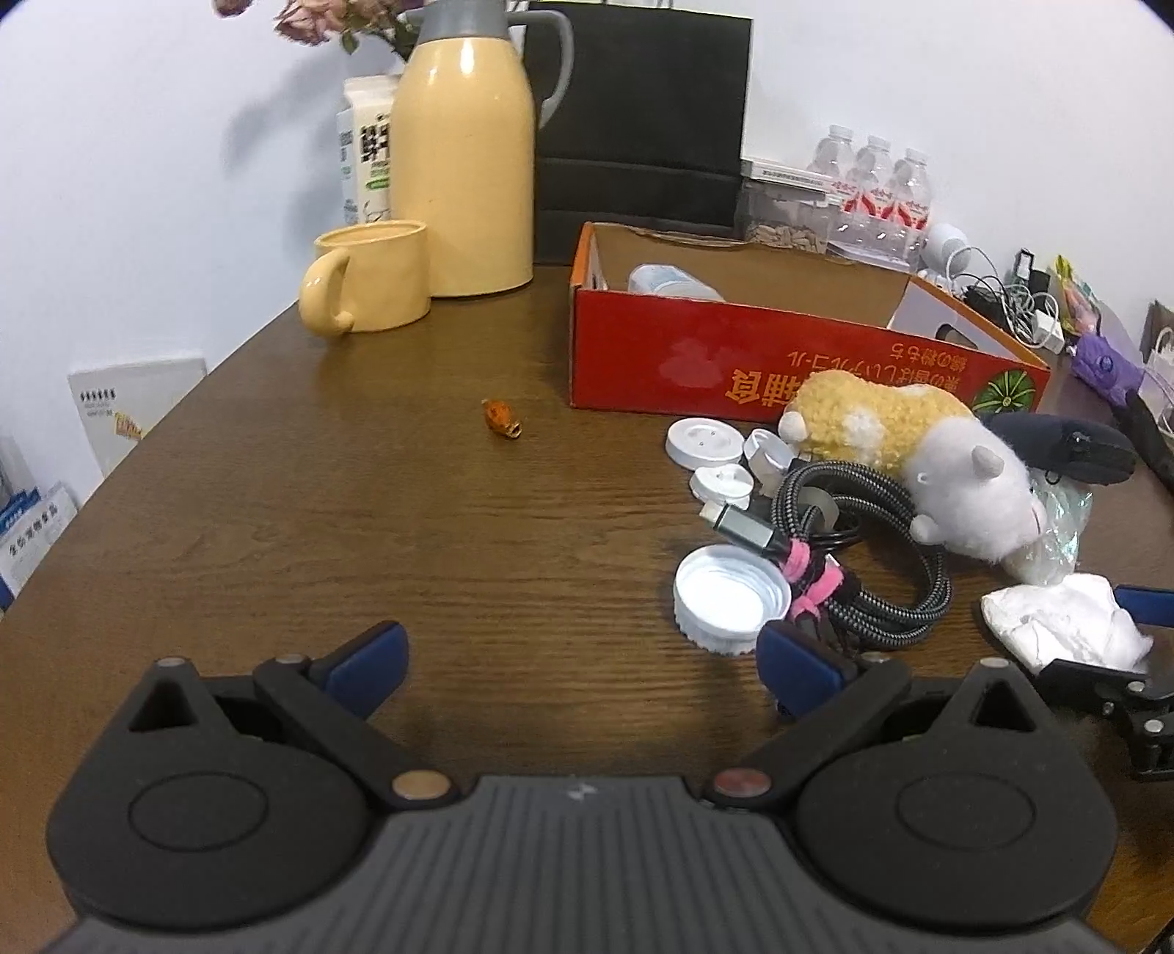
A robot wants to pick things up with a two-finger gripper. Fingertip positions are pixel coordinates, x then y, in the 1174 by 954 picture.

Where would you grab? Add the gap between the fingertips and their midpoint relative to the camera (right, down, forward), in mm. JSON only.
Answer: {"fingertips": [[470, 432], [528, 416]], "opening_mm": 34, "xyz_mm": [-45, -35, 288]}

